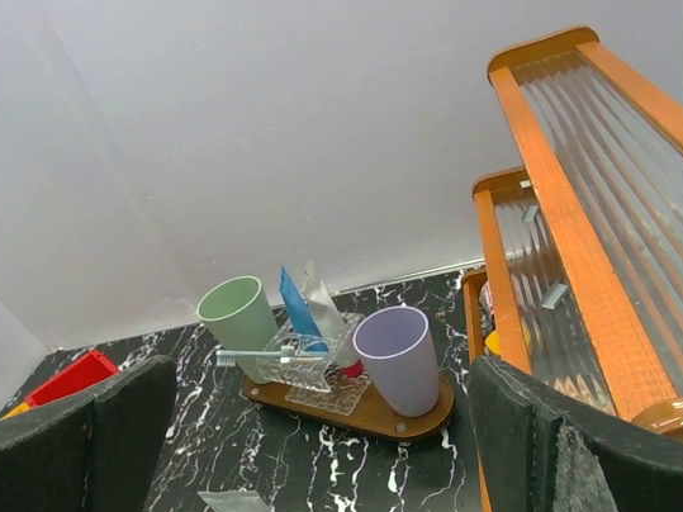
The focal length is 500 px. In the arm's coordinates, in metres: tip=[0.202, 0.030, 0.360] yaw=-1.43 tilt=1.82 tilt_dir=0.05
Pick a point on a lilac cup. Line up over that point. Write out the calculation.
Lilac cup: at (399, 360)
Going straight down, the gripper lands at: (385, 490)
Offset right in the picture ≈ -0.013 m, after correcting for the viewing angle (in raw pixels, the point is right of the landing spot)
Offset up in the picture ≈ 0.246 m
Picture right, in the arm's axes = (cos(yaw), sin(yaw)) = (cos(-1.43), sin(-1.43)) = (0.140, -0.990)
Picture up, in the arm's axes = (-sin(yaw), cos(yaw)) = (0.990, 0.140)
Move = offset right × picture right + offset up × picture up = -0.013 × (0.140, -0.990) + 0.246 × (0.990, 0.140) = (0.242, 0.047) m
Target = tip + move = (0.202, 0.030) + (0.242, 0.047) = (0.444, 0.077) m
Length of the move = √(0.242² + 0.047²) = 0.247 m
Lined up already (within 0.02 m)? 0.247 ≥ 0.02, so no
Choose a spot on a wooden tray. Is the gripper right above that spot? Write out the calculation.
Wooden tray: at (374, 417)
Going straight down, the gripper lands at: (385, 490)
Offset right in the picture ≈ -0.067 m
Offset up in the picture ≈ 0.274 m
Picture right, in the arm's axes = (cos(yaw), sin(yaw)) = (cos(-1.43), sin(-1.43)) = (0.140, -0.990)
Picture up, in the arm's axes = (-sin(yaw), cos(yaw)) = (0.990, 0.140)
Move = offset right × picture right + offset up × picture up = -0.067 × (0.140, -0.990) + 0.274 × (0.990, 0.140) = (0.262, 0.105) m
Target = tip + move = (0.202, 0.030) + (0.262, 0.105) = (0.464, 0.135) m
Length of the move = √(0.262² + 0.105²) = 0.282 m
Lined up (within 0.02 m)? 0.282 ≥ 0.02, so no
